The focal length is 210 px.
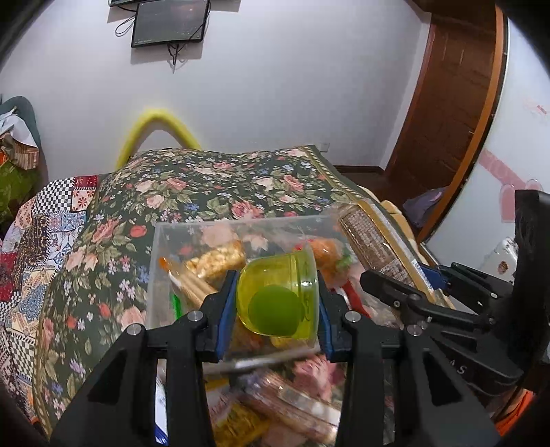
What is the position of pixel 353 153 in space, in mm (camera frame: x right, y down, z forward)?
(736, -653, 1831)

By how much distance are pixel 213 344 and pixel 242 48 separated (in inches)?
53.03

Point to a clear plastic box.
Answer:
(158, 261)

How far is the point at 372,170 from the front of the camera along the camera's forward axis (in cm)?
206.9

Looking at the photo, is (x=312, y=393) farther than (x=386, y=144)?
No

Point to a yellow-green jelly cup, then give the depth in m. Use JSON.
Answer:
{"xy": [278, 299], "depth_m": 0.099}

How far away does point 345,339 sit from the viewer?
69 mm

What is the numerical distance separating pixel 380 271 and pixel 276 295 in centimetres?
8.6

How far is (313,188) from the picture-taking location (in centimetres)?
48.4

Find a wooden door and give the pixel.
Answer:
(454, 103)

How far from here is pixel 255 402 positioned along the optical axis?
140mm

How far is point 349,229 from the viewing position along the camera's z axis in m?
0.16

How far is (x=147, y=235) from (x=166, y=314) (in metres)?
0.16

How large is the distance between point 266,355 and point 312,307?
84 millimetres

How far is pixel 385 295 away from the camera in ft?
0.41

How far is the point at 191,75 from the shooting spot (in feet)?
2.99

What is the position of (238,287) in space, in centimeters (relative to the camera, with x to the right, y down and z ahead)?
(-2.0, 3.5, 10.7)

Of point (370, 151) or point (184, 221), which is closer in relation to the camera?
point (184, 221)

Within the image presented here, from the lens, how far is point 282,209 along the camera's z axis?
0.39 metres

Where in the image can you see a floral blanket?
(206, 185)

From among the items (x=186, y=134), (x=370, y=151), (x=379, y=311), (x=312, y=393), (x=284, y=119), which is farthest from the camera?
(x=370, y=151)
